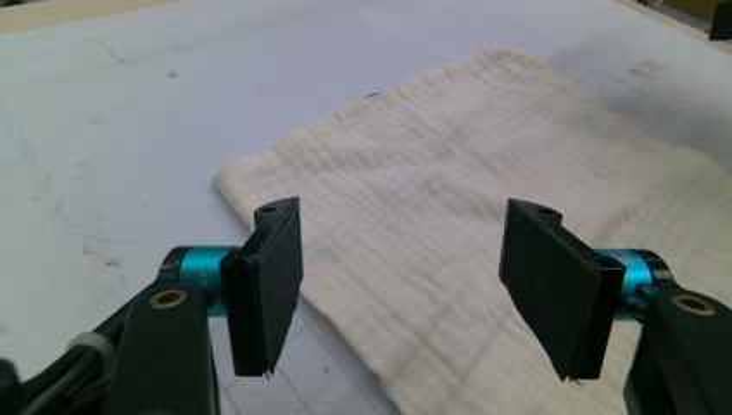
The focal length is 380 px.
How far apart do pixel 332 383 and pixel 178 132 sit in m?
0.167

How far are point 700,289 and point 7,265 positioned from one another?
34.5cm

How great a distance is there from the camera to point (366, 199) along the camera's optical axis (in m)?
0.211

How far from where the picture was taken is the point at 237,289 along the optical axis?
2.84 inches

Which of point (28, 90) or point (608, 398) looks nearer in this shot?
point (608, 398)

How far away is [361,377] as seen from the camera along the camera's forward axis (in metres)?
0.154

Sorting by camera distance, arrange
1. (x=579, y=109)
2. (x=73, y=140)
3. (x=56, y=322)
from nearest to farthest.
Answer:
(x=56, y=322)
(x=73, y=140)
(x=579, y=109)

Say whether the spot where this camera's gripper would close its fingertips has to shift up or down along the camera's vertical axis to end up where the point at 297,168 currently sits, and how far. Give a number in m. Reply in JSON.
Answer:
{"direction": "up", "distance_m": 0.030}

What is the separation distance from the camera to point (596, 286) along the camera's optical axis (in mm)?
67

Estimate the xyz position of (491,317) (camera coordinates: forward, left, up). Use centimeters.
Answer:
(17.9, -6.0, -5.2)

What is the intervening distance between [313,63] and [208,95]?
0.085 m

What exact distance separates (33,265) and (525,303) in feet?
0.641

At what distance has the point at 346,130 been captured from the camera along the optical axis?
0.245 meters

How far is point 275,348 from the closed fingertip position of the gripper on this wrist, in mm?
50

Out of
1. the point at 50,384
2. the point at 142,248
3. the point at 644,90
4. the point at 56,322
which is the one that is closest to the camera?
the point at 50,384

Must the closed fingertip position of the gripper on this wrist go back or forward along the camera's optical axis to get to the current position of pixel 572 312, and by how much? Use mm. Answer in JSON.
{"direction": "back", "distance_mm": 40}

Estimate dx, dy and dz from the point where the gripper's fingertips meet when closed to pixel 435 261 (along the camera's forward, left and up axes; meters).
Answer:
(0.080, -0.026, -0.021)

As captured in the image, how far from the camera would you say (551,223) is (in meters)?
0.087

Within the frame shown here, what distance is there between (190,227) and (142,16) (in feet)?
0.694

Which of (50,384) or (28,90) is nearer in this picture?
(50,384)

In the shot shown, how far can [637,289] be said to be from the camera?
7.2cm

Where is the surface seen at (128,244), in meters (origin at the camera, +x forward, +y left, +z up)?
(0.173, 0.110, -0.017)

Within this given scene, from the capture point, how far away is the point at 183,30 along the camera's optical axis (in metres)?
0.287

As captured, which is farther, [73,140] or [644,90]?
[644,90]

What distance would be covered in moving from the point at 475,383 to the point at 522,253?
0.091m

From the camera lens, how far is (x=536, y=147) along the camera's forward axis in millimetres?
265

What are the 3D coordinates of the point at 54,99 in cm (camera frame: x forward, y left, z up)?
(22.2, 18.6, 6.5)
